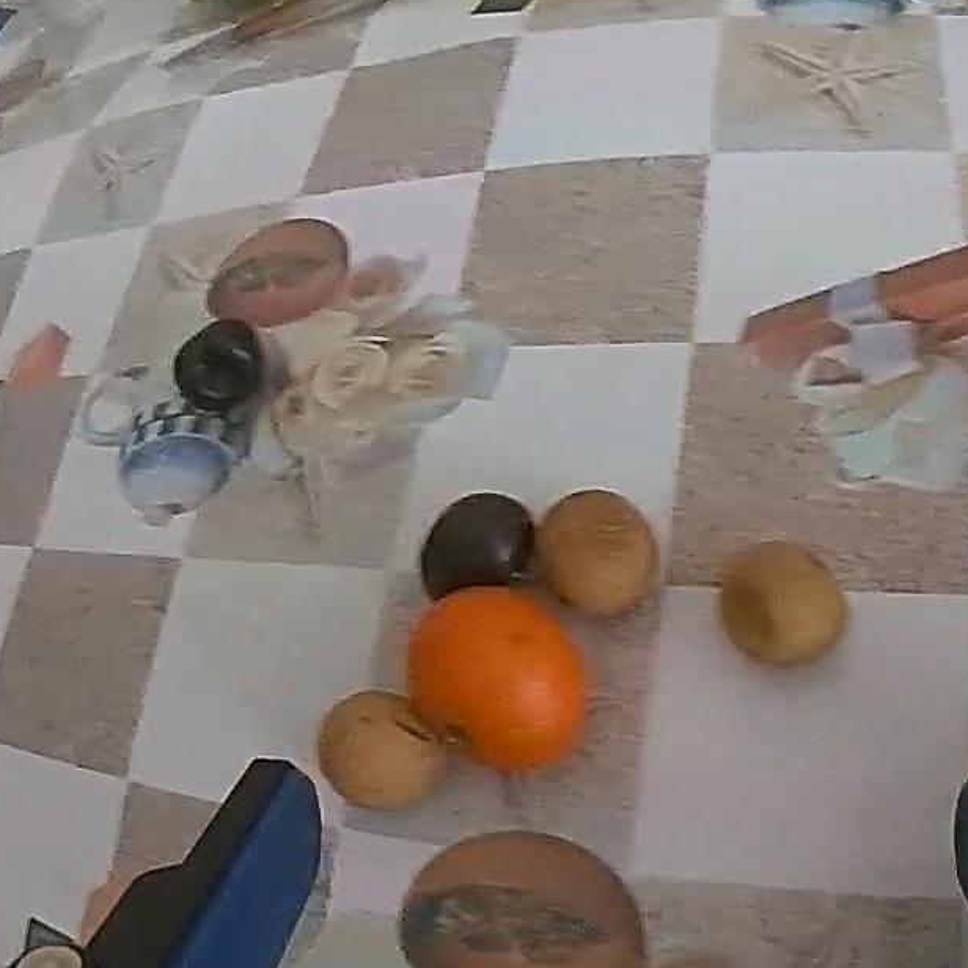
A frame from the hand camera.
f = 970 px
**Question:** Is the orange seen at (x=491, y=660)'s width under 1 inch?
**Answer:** No

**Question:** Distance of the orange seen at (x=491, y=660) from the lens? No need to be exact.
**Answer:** Approx. 7 inches

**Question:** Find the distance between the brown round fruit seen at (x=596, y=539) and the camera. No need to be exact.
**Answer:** Approx. 8 inches

